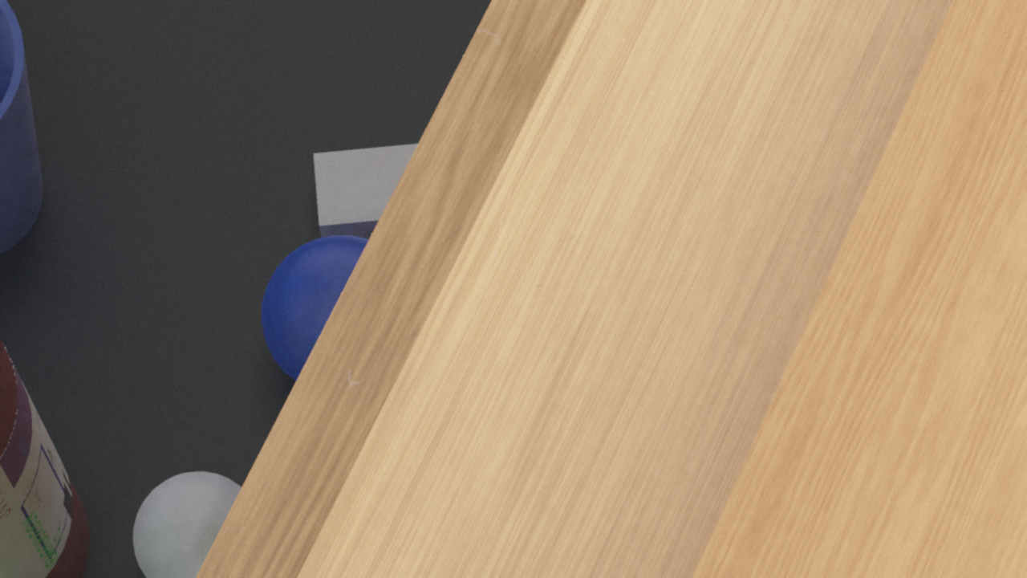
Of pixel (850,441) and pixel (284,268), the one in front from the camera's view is pixel (284,268).
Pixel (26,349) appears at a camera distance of 42.7 inches.
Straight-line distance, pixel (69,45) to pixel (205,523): 8.5 inches.
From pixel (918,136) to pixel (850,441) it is 7.8 inches.
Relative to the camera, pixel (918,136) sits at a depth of 70.5 inches.
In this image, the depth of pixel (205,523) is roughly 39.9 inches.
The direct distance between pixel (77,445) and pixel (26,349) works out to 1.7 inches.
